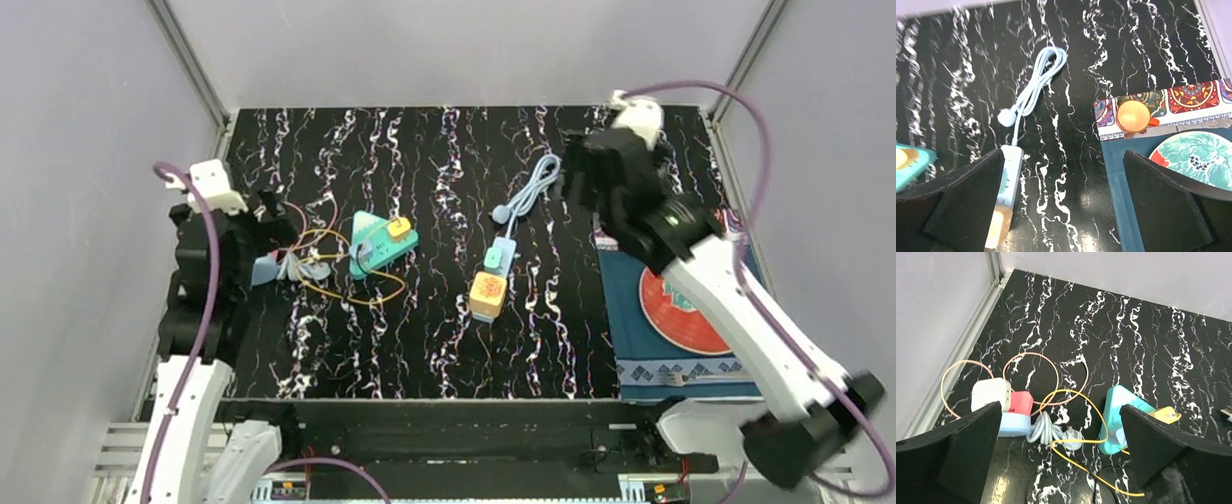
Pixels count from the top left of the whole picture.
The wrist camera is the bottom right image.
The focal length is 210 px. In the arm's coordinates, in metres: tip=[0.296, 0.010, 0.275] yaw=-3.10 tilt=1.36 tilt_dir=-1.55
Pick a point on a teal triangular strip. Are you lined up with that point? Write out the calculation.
Teal triangular strip: pixel (1112, 416)
Spot straight below the gripper: (1047, 456)
Gap right in the picture ≈ 0.119 m
Gap up in the picture ≈ 0.071 m
Picture right, in the arm's axes = (cos(yaw), sin(yaw)) = (cos(-3.10), sin(-3.10)) = (-0.999, -0.042)
Picture up, in the arm's axes = (-sin(yaw), cos(yaw)) = (0.042, -0.999)
Move = gap right × picture right + gap up × picture up = 0.119 × (-0.999, -0.042) + 0.071 × (0.042, -0.999) = (-0.116, -0.076) m
New position = tip + move = (0.296, 0.010) + (-0.116, -0.076) = (0.180, -0.066) m
Distance to move = √((-0.116)² + (-0.076)²) = 0.139 m
Lined up (within 0.02 m)? 0.139 ≥ 0.02, so no
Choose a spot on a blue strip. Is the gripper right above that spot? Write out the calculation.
Blue strip: pixel (1014, 422)
Spot straight below the gripper: (1047, 456)
Gap right in the picture ≈ -0.056 m
Gap up in the picture ≈ 0.034 m
Picture right, in the arm's axes = (cos(yaw), sin(yaw)) = (cos(-3.10), sin(-3.10)) = (-0.999, -0.042)
Picture up, in the arm's axes = (-sin(yaw), cos(yaw)) = (0.042, -0.999)
Move = gap right × picture right + gap up × picture up = -0.056 × (-0.999, -0.042) + 0.034 × (0.042, -0.999) = (0.057, -0.032) m
New position = tip + move = (0.296, 0.010) + (0.057, -0.032) = (0.353, -0.022) m
Distance to move = √(0.057² + (-0.032)²) = 0.065 m
Lined up (within 0.02 m)? 0.065 ≥ 0.02, so no
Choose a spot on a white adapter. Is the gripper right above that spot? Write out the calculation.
White adapter: pixel (990, 395)
Spot straight below the gripper: (1047, 456)
Gap right in the picture ≈ -0.097 m
Gap up in the picture ≈ 0.076 m
Picture right, in the arm's axes = (cos(yaw), sin(yaw)) = (cos(-3.10), sin(-3.10)) = (-0.999, -0.042)
Picture up, in the arm's axes = (-sin(yaw), cos(yaw)) = (0.042, -0.999)
Move = gap right × picture right + gap up × picture up = -0.097 × (-0.999, -0.042) + 0.076 × (0.042, -0.999) = (0.100, -0.072) m
New position = tip + move = (0.296, 0.010) + (0.100, -0.072) = (0.396, -0.062) m
Distance to move = √(0.100² + (-0.072)²) = 0.123 m
Lined up (within 0.02 m)? 0.123 ≥ 0.02, so no
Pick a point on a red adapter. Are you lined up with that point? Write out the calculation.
Red adapter: pixel (1019, 403)
Spot straight below the gripper: (1047, 456)
Gap right in the picture ≈ -0.057 m
Gap up in the picture ≈ 0.087 m
Picture right, in the arm's axes = (cos(yaw), sin(yaw)) = (cos(-3.10), sin(-3.10)) = (-0.999, -0.042)
Picture up, in the arm's axes = (-sin(yaw), cos(yaw)) = (0.042, -0.999)
Move = gap right × picture right + gap up × picture up = -0.057 × (-0.999, -0.042) + 0.087 × (0.042, -0.999) = (0.061, -0.085) m
New position = tip + move = (0.296, 0.010) + (0.061, -0.085) = (0.357, -0.075) m
Distance to move = √(0.061² + (-0.085)²) = 0.105 m
Lined up (within 0.02 m)? 0.105 ≥ 0.02, so no
